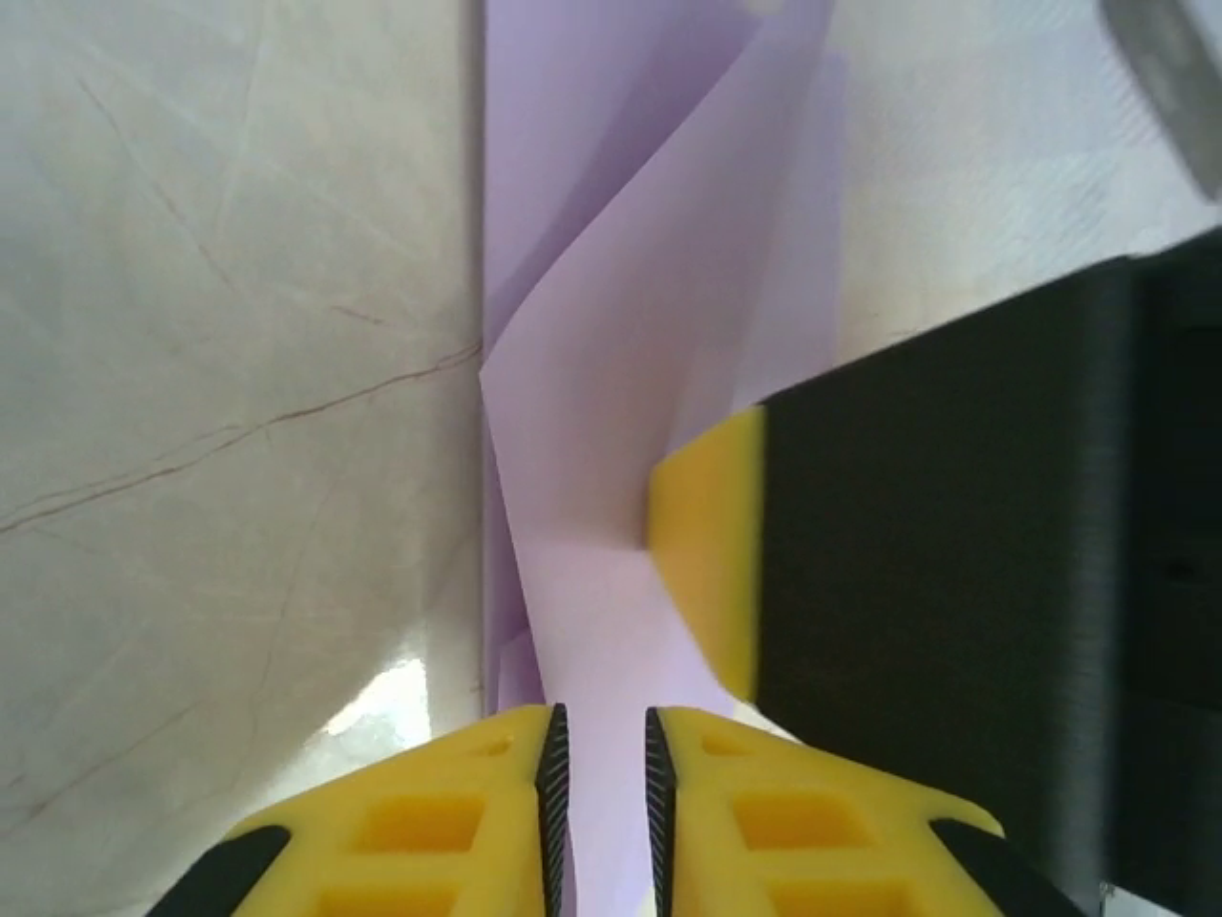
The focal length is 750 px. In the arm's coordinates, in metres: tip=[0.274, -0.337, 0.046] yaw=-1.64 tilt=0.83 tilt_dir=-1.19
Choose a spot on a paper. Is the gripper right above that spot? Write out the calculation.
Paper: at (611, 344)
Spot straight below the gripper: (475, 679)
Error right in the picture ≈ 0.028 m
Error up in the picture ≈ 0.050 m
Picture right, in the arm's axes = (cos(yaw), sin(yaw)) = (cos(-1.64), sin(-1.64)) = (-0.069, -0.998)
Picture up, in the arm's axes = (-sin(yaw), cos(yaw)) = (0.998, -0.069)
Move = error right · picture right + error up · picture up = 0.028 · (-0.069, -0.998) + 0.050 · (0.998, -0.069) = (0.048, -0.031) m
New position = tip + move = (0.274, -0.337) + (0.048, -0.031) = (0.322, -0.368) m
Length of the move = √(0.048² + (-0.031)²) = 0.057 m
Lined up (within 0.02 m)? 0.057 ≥ 0.02, so no
